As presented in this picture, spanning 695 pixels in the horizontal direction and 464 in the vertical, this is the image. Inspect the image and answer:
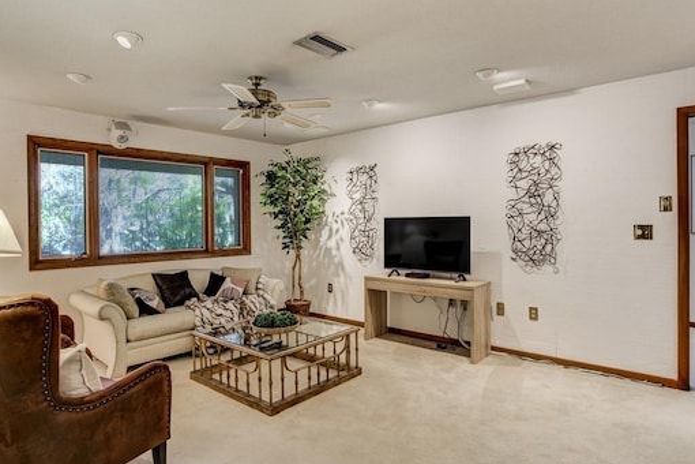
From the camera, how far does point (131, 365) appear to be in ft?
12.1

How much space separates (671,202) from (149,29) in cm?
401

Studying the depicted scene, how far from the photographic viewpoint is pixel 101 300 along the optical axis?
141 inches

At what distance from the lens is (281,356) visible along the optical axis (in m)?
2.99

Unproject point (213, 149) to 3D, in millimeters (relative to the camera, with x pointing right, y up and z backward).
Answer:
(-1777, 1088, -5387)

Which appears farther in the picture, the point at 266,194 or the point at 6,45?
the point at 266,194

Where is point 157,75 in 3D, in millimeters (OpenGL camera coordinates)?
(-1495, 1224, -3169)

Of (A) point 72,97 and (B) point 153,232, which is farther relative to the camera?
(B) point 153,232

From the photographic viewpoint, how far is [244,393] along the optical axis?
10.3 ft

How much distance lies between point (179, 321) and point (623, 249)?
13.2 ft

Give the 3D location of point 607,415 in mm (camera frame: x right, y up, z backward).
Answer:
(1756, -1244, -2970)

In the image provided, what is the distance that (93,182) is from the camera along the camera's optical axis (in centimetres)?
431

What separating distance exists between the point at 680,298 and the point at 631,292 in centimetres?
31

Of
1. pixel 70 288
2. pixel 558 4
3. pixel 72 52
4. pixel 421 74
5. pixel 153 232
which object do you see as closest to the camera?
pixel 558 4

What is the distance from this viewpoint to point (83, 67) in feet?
9.68

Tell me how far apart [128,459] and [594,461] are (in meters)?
2.45

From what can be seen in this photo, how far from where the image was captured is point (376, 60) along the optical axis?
300cm

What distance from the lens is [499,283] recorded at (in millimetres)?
4305

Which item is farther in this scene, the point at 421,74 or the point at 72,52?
the point at 421,74

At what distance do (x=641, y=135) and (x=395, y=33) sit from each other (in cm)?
239

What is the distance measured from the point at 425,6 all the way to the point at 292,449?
2.60 metres

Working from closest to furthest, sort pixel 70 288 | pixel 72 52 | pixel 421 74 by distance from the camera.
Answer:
pixel 72 52
pixel 421 74
pixel 70 288

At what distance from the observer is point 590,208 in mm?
3809
